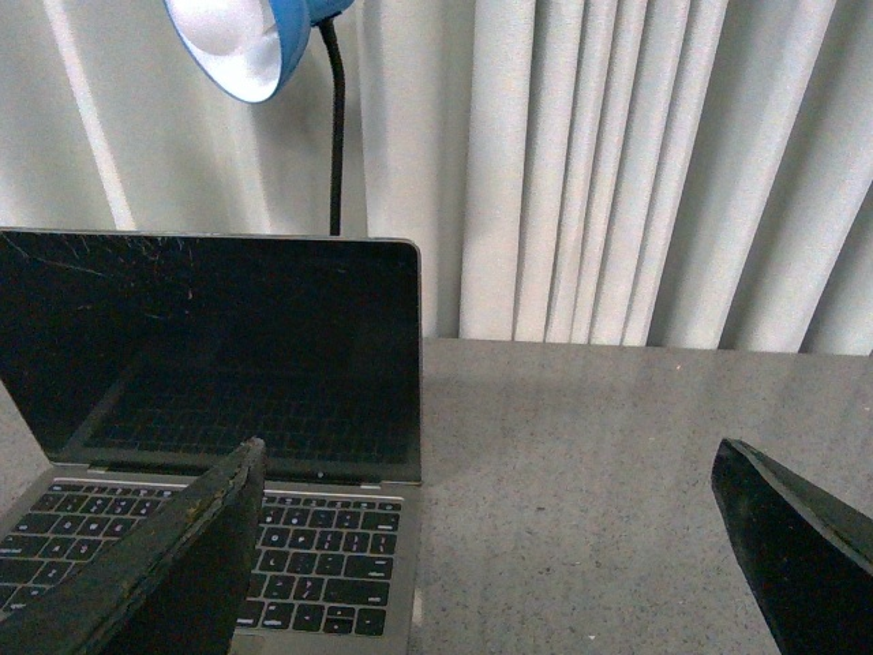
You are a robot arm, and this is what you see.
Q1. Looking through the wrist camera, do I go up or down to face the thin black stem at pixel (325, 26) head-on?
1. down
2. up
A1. 2.

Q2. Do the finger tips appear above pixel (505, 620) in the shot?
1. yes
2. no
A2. 1.

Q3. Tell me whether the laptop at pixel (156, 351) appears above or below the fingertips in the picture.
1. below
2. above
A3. 2.

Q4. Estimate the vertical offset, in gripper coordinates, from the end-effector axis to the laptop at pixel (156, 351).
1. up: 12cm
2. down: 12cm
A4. 2.

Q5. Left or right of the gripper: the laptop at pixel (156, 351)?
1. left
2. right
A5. 1.

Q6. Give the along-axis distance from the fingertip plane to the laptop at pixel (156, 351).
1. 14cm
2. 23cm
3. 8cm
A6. 2.

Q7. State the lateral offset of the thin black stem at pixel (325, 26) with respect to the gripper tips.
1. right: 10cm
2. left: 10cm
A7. 2.

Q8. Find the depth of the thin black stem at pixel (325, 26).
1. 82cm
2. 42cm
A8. 2.

